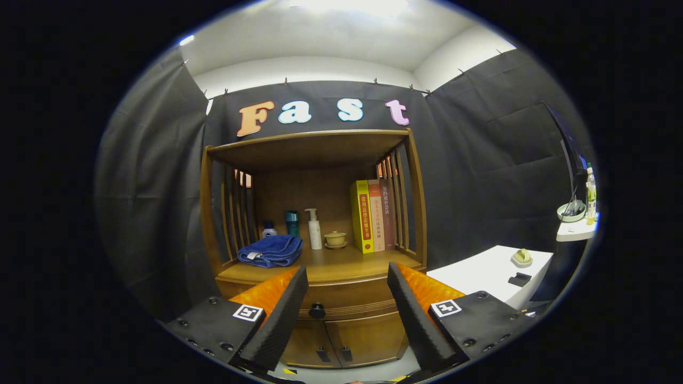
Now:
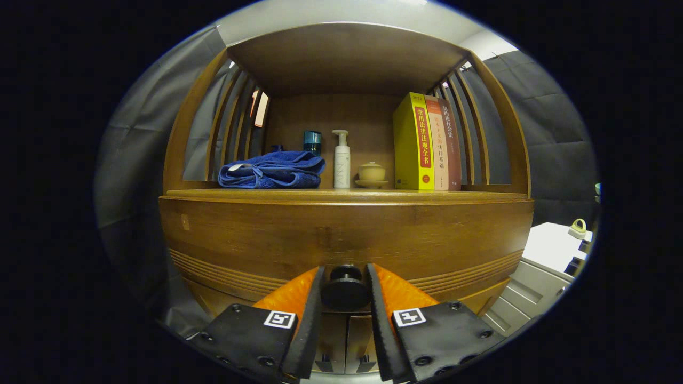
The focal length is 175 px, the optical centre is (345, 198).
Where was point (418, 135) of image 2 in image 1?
[361, 218]
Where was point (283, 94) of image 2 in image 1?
[262, 171]
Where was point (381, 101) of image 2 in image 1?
[339, 177]
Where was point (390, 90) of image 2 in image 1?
[346, 166]
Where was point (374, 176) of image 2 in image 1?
[337, 242]
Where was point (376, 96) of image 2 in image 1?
[335, 173]
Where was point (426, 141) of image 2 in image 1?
[367, 221]
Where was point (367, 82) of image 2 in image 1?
[328, 160]
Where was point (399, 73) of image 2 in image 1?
[352, 152]
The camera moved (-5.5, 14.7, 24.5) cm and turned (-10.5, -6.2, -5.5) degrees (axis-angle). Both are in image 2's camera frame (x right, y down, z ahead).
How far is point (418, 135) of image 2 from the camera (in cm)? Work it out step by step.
In image 1: (361, 218)
Lens distortion: too large to triangulate
Depth by eye ≈ 37.2 cm
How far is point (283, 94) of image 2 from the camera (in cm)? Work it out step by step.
In image 1: (262, 171)
Lens distortion: too large to triangulate
Depth by eye ≈ 52.4 cm
